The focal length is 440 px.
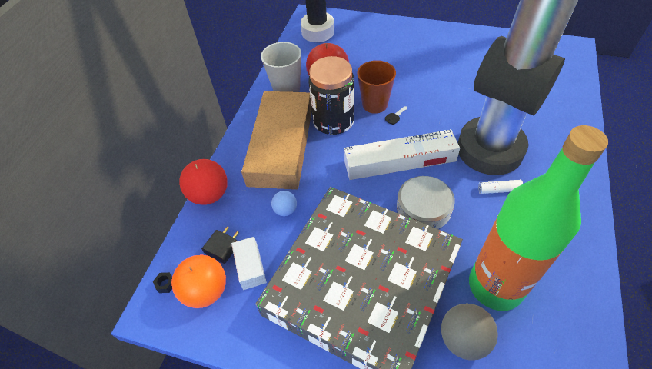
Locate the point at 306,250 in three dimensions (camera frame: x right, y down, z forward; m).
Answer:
(-0.027, 0.091, 0.610)

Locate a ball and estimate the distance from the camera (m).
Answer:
(284, 203), 0.669 m

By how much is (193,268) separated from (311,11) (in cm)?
59.8

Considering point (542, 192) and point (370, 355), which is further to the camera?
point (370, 355)

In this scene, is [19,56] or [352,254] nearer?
[352,254]

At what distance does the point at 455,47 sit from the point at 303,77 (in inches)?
12.95

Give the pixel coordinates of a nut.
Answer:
(160,280)

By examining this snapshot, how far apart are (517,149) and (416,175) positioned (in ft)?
0.54

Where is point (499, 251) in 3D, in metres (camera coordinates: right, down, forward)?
(0.197, 0.077, 0.499)

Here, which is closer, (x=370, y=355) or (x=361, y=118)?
(x=370, y=355)

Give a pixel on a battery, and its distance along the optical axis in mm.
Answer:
(498, 186), 690 mm

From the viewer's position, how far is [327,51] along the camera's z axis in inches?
32.21

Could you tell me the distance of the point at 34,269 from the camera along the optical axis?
0.86m

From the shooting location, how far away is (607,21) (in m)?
2.07

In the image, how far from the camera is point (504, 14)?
8.059 feet

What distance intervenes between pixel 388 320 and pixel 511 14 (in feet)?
7.91

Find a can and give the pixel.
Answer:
(426,201)

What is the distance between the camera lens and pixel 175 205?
1320mm

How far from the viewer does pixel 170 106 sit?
1194mm

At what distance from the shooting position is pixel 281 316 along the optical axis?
556mm

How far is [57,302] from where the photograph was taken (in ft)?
3.08
